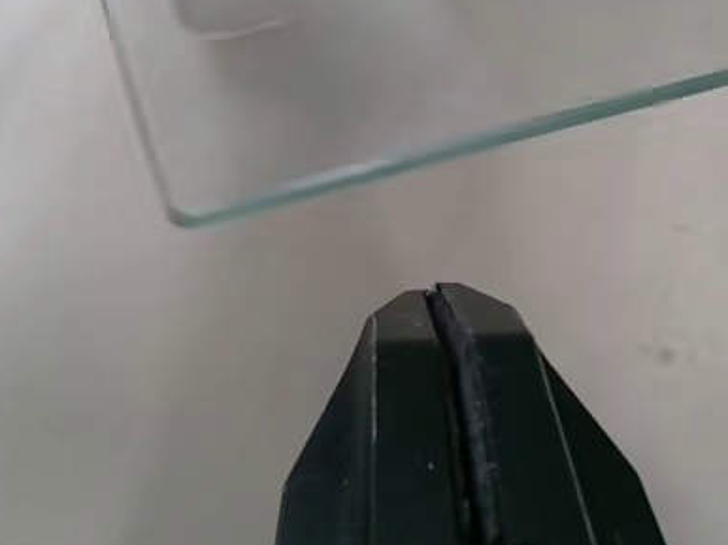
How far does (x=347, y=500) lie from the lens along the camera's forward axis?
62 mm

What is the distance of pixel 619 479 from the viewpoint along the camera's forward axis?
0.06m

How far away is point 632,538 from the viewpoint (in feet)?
0.19

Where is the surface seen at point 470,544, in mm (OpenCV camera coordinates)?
(8, 22, 59)

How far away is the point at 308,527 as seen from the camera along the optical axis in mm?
62

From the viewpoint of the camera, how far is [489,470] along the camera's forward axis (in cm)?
6.2

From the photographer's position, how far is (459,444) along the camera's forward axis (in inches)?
2.61

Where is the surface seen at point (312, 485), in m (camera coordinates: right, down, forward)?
(-0.004, 0.018, 0.065)

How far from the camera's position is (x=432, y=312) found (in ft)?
0.28

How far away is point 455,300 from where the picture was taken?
0.08 m

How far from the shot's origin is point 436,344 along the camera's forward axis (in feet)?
0.24
